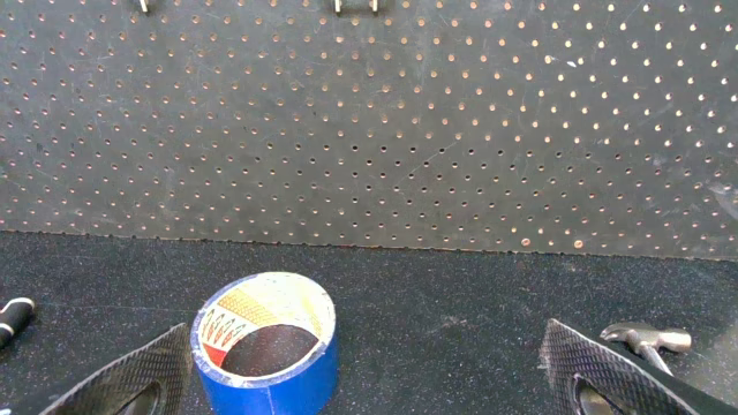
Determine whether the hammer at [644, 338] is within 20 inches of the end-effector fingertips. True or false?
True.
The tape roll — how much sideways and how much up or down to line up? Roughly is fine. Spell it out.
Left by three inches; down by six inches.
Along the gripper's forward direction, how far do the fingertips have left to the pegboard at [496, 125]? Roughly is fine. Spell it out.
Ten inches.
Lateral offset, tool tip to the pegboard? Roughly is fine. Spell it out.
Right by four inches.
